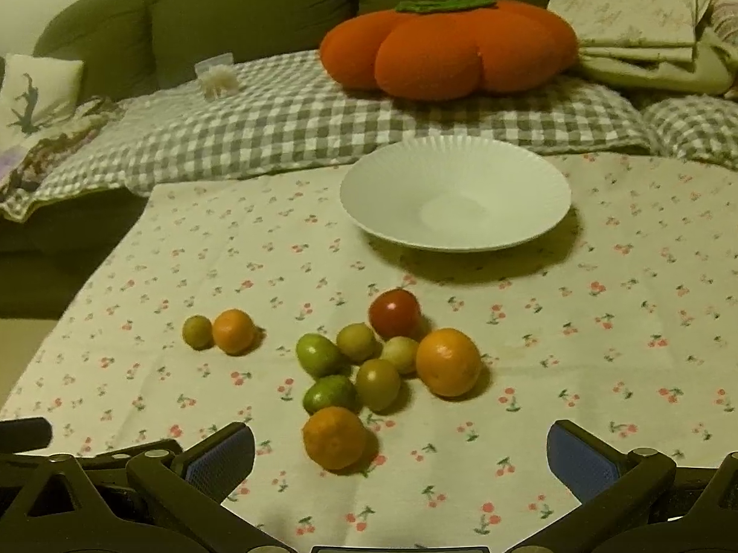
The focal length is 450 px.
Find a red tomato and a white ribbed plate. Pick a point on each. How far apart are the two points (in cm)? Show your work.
Red tomato: at (394, 312), depth ≈ 31.3 cm
White ribbed plate: at (456, 191), depth ≈ 45.7 cm
Gap across the image ≈ 14.2 cm
Depth gap = 45.7 - 31.3 = 14.4 cm
Straight-line distance = √(gap across the image² + depth gap²) = √(14.2² + 14.4²) = 20.2 cm
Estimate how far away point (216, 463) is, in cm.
10.3
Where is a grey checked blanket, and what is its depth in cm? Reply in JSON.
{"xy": [311, 118], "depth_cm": 54.4}
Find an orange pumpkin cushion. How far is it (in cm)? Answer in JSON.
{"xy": [444, 48], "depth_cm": 46.1}
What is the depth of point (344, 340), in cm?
31.1
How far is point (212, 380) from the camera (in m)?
0.324
